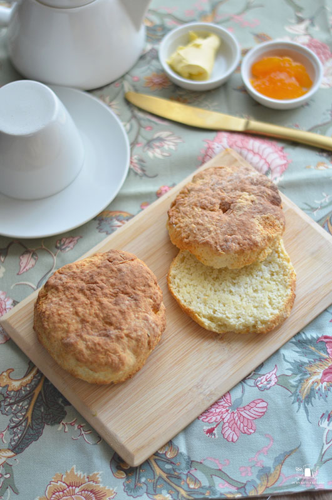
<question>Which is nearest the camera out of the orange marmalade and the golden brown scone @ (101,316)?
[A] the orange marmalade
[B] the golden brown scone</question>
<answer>B</answer>
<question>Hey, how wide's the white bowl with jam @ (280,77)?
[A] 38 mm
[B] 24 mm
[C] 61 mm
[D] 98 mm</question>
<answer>C</answer>
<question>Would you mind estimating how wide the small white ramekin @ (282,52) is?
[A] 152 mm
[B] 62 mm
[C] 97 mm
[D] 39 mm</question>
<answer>B</answer>
